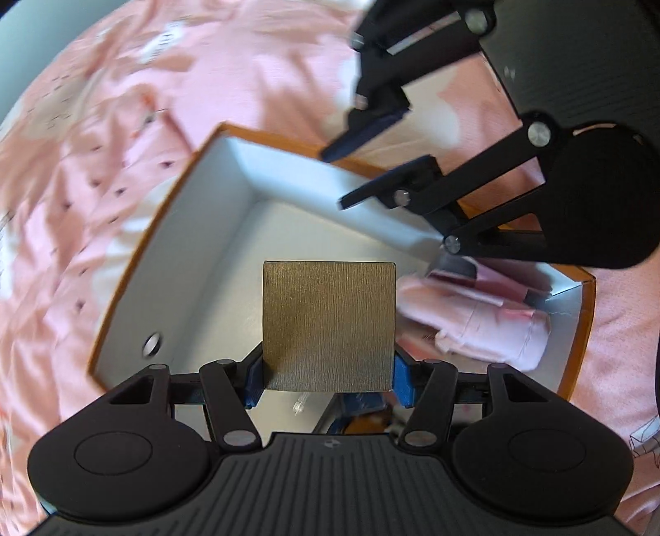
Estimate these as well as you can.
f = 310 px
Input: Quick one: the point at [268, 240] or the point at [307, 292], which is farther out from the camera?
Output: point at [268, 240]
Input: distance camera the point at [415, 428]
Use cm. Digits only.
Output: 6.4
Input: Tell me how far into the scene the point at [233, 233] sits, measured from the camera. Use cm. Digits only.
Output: 26.8
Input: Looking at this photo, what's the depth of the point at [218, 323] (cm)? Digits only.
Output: 25.6
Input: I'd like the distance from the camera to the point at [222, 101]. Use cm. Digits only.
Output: 22.4
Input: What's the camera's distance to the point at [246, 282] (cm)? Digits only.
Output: 26.3
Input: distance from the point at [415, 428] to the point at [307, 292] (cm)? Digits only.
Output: 7.0
